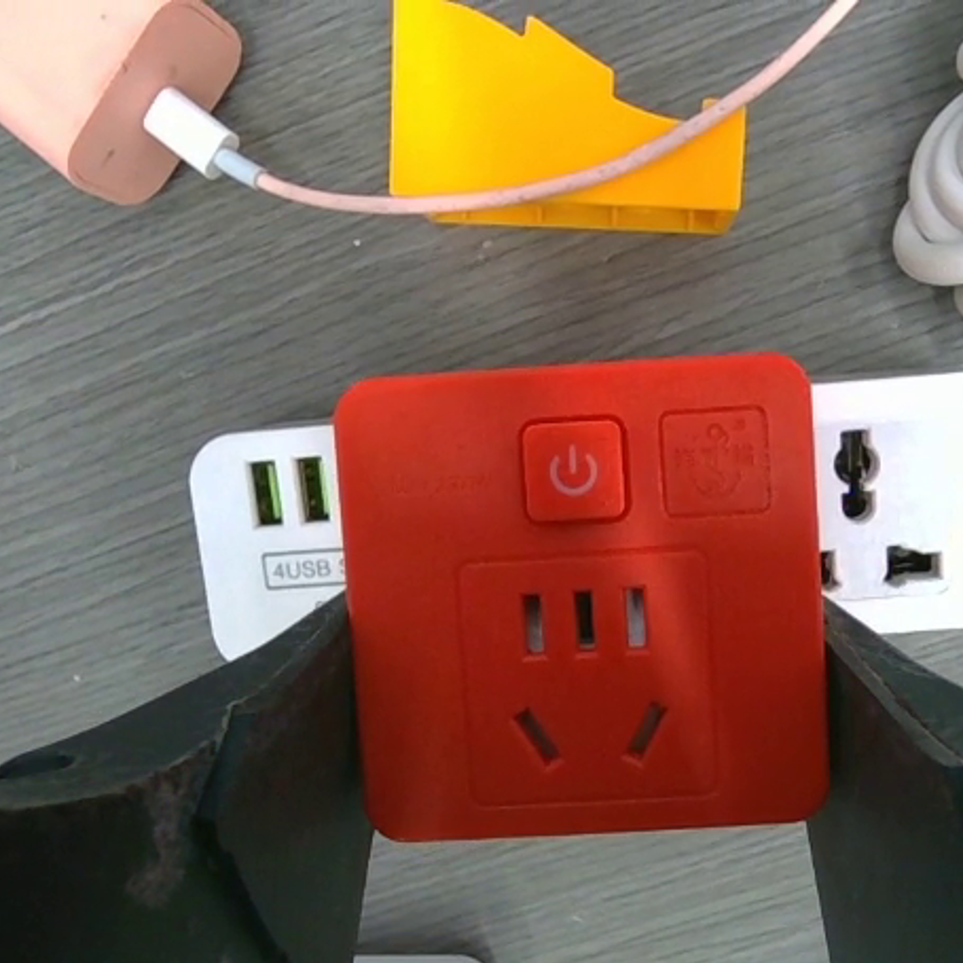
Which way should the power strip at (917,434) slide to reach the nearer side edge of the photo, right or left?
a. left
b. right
b
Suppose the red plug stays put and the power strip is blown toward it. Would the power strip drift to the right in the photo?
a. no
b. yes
a
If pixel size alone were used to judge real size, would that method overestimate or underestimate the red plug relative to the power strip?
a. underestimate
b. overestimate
b
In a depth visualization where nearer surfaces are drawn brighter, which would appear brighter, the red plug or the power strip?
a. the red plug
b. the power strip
a
